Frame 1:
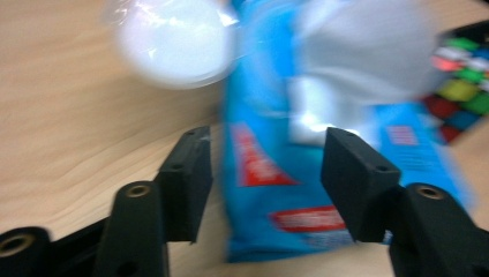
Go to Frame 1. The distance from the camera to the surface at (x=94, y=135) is 19.1 cm.
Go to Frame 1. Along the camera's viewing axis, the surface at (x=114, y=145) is 18.8 cm out.
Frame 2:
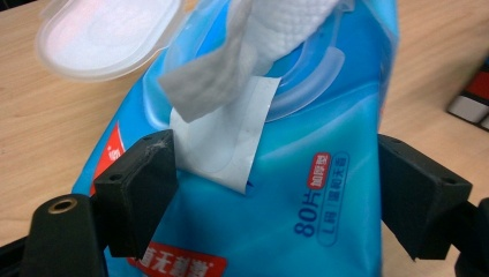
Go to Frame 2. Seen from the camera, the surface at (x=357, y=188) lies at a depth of 7.9 cm.
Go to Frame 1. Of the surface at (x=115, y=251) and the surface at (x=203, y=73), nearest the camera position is the surface at (x=115, y=251).
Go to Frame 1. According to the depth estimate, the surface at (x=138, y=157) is 18.3 cm from the camera.
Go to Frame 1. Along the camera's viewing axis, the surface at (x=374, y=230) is 7.6 cm out.
